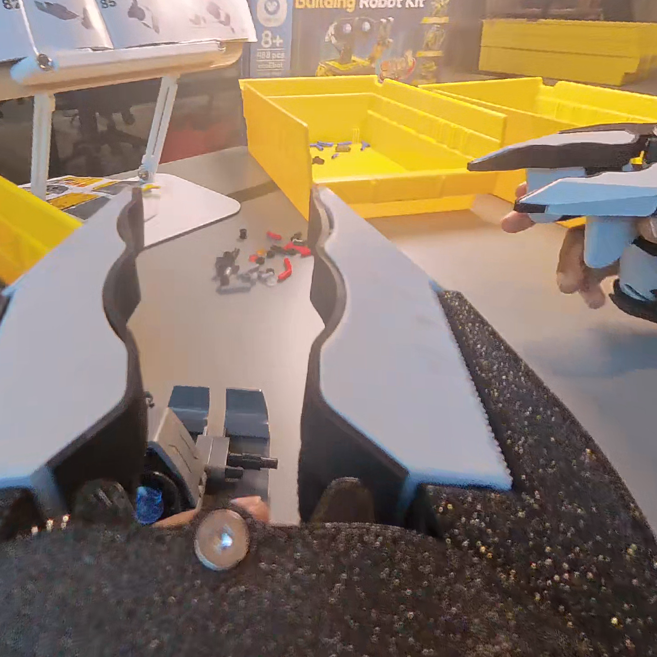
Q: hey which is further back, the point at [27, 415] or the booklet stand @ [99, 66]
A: the booklet stand @ [99, 66]
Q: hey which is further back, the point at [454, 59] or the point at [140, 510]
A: the point at [454, 59]
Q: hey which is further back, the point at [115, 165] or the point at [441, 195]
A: the point at [115, 165]
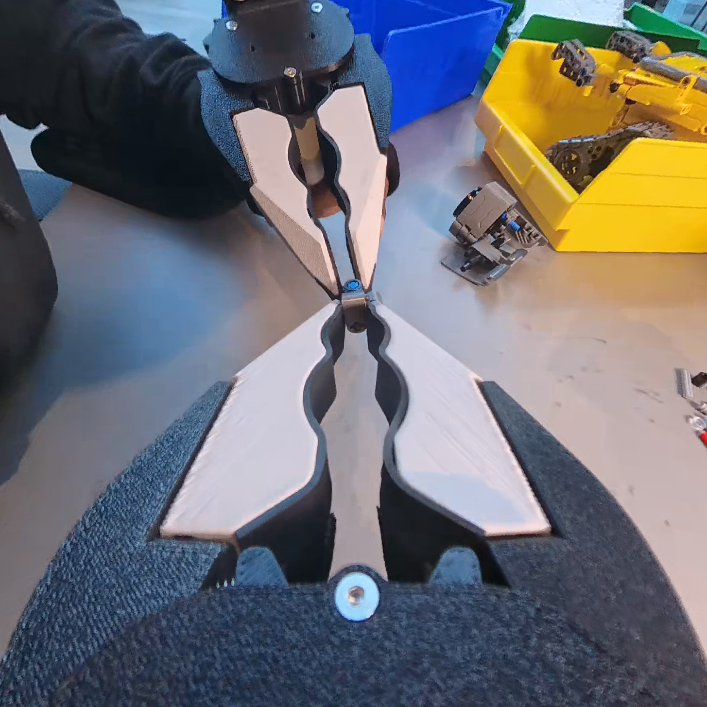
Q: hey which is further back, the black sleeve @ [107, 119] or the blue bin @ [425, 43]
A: the blue bin
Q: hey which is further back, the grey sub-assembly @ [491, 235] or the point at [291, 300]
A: the grey sub-assembly @ [491, 235]
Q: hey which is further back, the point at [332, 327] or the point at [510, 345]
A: the point at [510, 345]
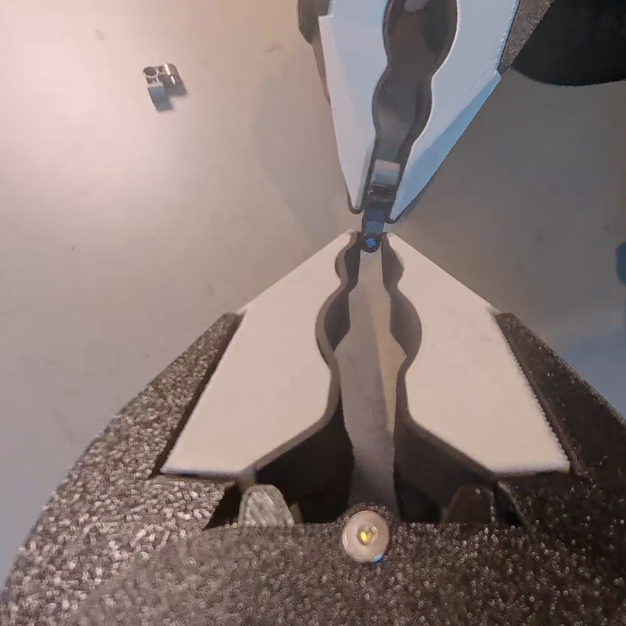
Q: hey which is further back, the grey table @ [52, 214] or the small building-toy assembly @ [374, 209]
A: the grey table
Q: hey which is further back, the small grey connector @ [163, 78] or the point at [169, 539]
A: the small grey connector @ [163, 78]
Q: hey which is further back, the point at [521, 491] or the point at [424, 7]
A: the point at [424, 7]
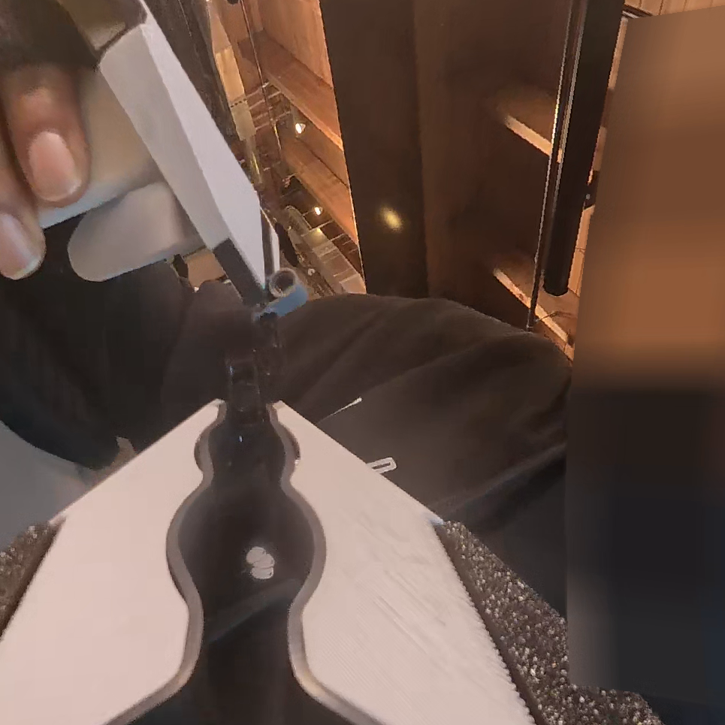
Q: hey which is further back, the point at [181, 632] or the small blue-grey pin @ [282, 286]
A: the small blue-grey pin @ [282, 286]
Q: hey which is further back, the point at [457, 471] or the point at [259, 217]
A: the point at [457, 471]
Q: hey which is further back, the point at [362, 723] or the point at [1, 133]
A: the point at [1, 133]
